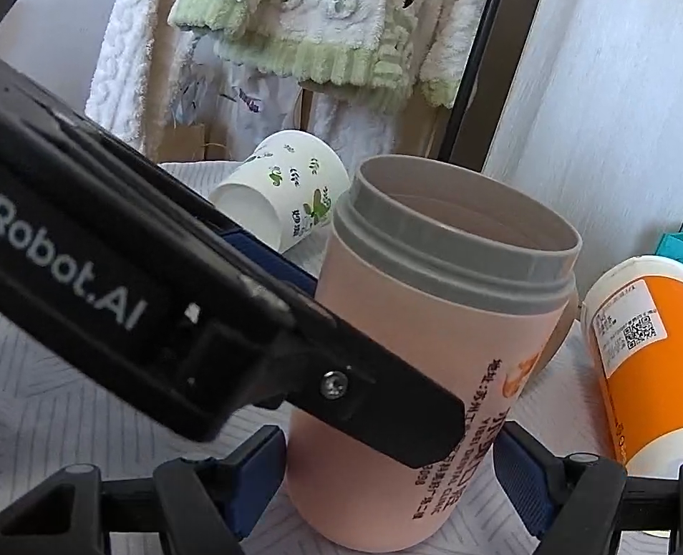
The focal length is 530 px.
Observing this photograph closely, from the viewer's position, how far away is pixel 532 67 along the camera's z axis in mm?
808

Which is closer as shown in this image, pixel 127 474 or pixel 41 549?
pixel 41 549

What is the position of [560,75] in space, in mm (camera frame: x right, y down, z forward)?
(355, -341, 784)

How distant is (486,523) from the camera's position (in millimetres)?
179

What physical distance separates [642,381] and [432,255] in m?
0.165

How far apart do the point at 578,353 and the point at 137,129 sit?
2.637 feet

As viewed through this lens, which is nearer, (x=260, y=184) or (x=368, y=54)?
(x=260, y=184)

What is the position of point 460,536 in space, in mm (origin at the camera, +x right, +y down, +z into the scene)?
(42, 93, 172)

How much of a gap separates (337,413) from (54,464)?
0.129m

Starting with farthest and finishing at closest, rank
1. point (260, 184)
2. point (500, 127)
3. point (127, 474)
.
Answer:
point (500, 127)
point (260, 184)
point (127, 474)

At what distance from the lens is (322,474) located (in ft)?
0.467

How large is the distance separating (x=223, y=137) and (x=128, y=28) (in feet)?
2.342

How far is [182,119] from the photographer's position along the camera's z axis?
1.388 m

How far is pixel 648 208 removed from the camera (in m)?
0.749

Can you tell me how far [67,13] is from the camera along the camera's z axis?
3.659 feet

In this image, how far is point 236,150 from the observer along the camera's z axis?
140.6 centimetres

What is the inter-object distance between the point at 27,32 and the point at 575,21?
1.232 meters

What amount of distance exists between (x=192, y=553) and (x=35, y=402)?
15.1 centimetres

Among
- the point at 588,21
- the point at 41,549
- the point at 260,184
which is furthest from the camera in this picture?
the point at 588,21

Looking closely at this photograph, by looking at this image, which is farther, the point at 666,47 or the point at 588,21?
the point at 588,21

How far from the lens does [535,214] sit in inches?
4.94

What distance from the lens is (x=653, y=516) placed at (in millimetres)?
76

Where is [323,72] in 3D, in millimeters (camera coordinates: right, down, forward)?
(-27, -273, 674)
